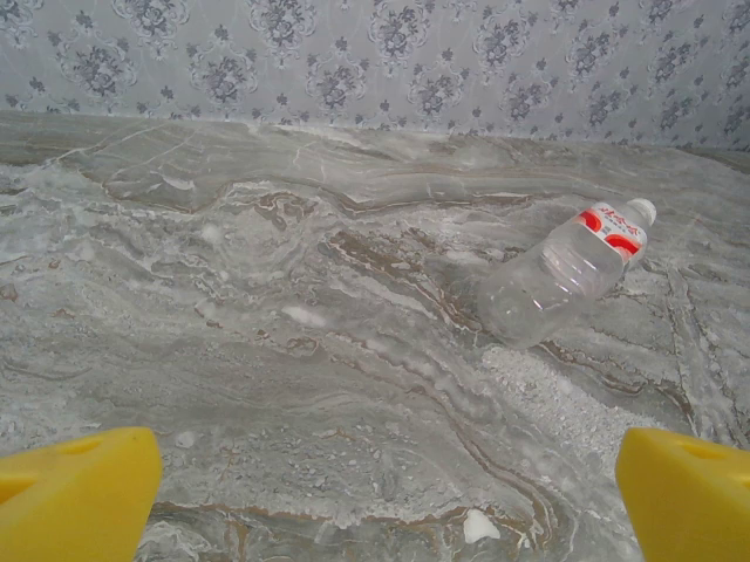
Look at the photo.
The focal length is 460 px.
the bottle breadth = 5.9 centimeters
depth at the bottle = 31.4 centimeters
